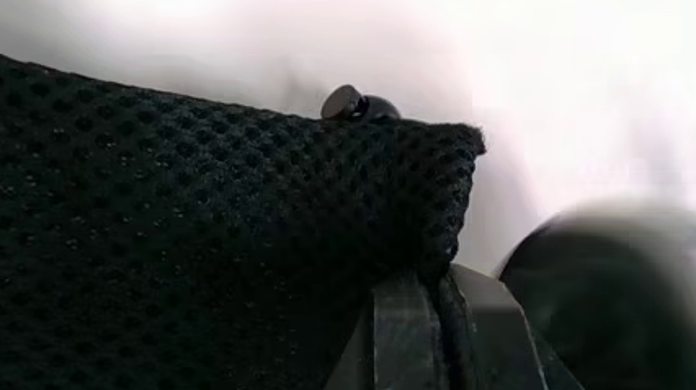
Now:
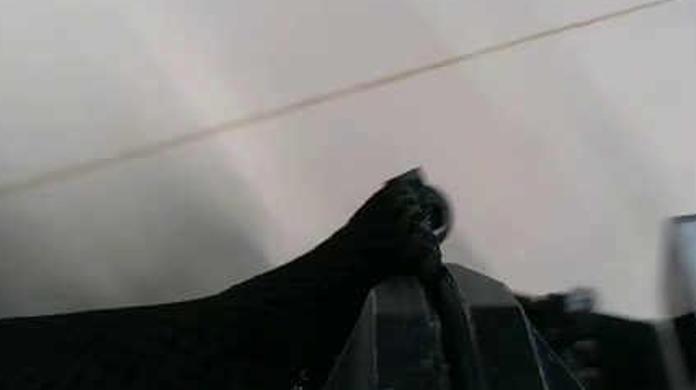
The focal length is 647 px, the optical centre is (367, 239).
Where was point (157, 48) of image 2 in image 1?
out of view
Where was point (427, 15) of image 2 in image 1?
out of view
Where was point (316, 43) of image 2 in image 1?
out of view
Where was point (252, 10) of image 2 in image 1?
out of view
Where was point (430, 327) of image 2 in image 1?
on the gripper
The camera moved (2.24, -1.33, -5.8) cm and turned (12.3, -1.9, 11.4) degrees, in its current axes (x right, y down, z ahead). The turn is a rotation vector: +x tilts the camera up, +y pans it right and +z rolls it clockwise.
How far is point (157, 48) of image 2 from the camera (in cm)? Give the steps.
Match in image 1: out of view, so can't triangulate
Estimated depth ≈ 25.1 cm
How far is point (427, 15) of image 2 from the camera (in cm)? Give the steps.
Match in image 1: out of view, so can't triangulate
Estimated depth ≈ 34.8 cm
